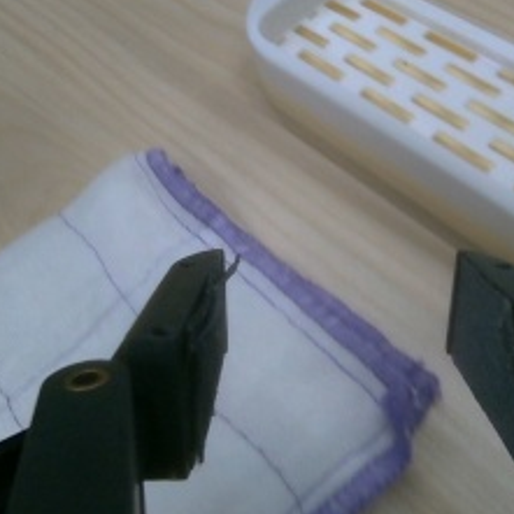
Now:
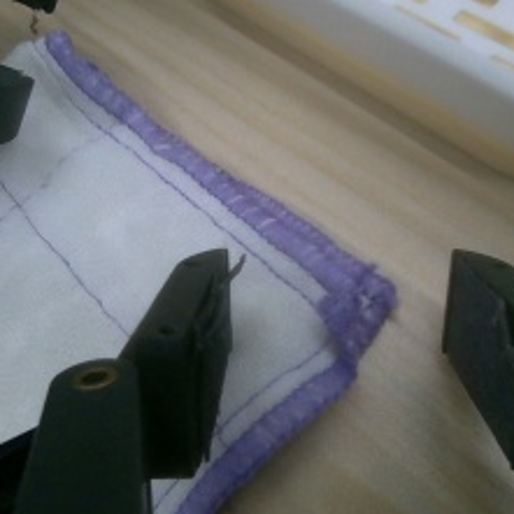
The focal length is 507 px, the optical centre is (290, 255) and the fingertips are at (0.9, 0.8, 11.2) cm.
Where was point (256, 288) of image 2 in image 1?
[326, 380]
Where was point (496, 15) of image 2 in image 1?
out of view
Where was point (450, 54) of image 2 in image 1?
[479, 186]
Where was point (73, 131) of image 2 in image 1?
[167, 233]
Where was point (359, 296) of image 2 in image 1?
[411, 388]
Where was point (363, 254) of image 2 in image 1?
[412, 351]
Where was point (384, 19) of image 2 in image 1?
[423, 150]
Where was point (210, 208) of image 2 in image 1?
[286, 307]
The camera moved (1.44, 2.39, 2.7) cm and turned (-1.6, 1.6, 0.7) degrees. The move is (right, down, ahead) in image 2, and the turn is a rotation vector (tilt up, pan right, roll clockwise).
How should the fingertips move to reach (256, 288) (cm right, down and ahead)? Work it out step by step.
Match in image 1: (326, 380)
Lens distortion: small
Without the rotation = (326, 380) rotated by (1.6, -1.6, -0.7) degrees = (313, 365)
Disparity in y = 365 - 288 = 77 px
Pixels from centre = 365 - 255 = 110 px
Depth = (focal length * move down - pixels from centre * move ahead) / disparity = (507 * 2.39 - 110 * 2.7) / 77 = (1211.73 - 297) / 77 = 914.73 / 77 = 11.9 cm
Right of the camera = (x - centre x) * depth / focal length = (256 - 290) * 11.9 / 507 = -0.8 cm
Down from the camera = (y - centre y) * depth / focal length = (288 - 255) * 11.9 / 507 = 0.8 cm
From the fingertips = (right, down, depth) - fingertips = (-0.8, 0.8, 11.9) - (0.9, 0.8, 11.2) = (-1.7, 0.0, 0.7) cm
Between the fingers? maybe
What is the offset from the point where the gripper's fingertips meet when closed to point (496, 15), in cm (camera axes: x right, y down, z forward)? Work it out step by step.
Match in image 1: out of view, so can't triangulate
Depth: about 13.5 cm
Right of the camera = (x - centre x) * depth / focal length = (496 - 290) * 13.5 / 507 = 5.5 cm
Down from the camera = (y - centre y) * depth / focal length = (15 - 255) * 13.5 / 507 = -6.4 cm
From the fingertips = (right, down, depth) - fingertips = (5.5, -6.4, 13.5) - (0.9, 0.8, 11.2) = (4.6, -7.2, 2.3) cm
Between the fingers? no
